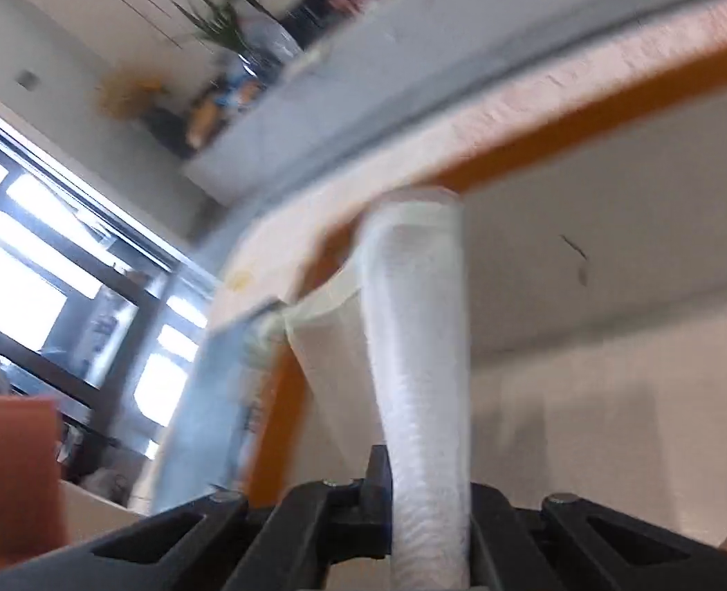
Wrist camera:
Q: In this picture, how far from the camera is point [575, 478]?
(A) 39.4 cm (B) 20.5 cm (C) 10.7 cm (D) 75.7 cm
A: (B) 20.5 cm
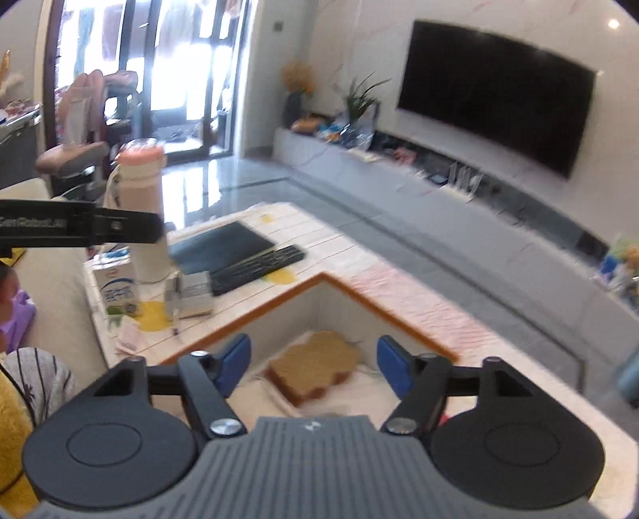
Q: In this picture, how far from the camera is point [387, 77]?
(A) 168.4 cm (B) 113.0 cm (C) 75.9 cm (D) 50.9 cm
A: (A) 168.4 cm
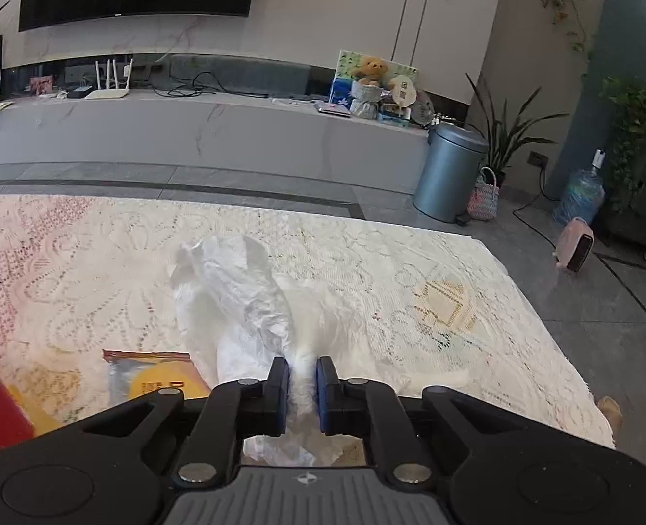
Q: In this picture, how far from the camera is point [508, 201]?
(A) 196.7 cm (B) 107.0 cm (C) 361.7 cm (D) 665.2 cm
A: (A) 196.7 cm
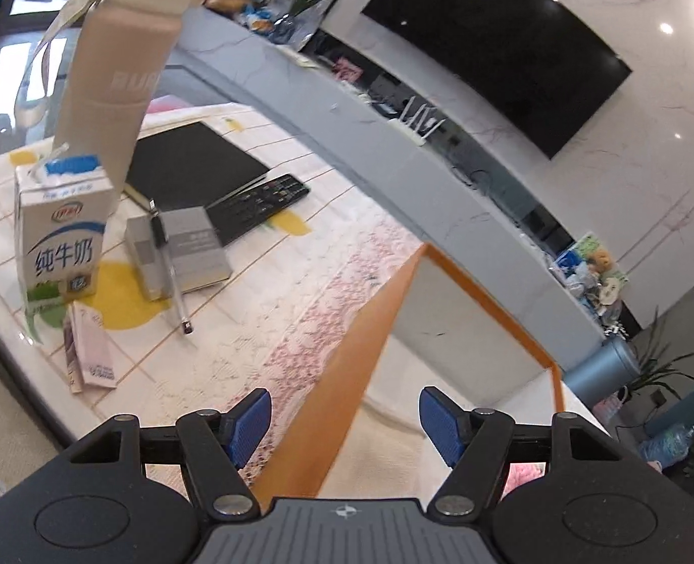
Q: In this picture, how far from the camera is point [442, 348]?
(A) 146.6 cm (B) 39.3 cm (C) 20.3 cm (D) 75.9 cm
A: (B) 39.3 cm
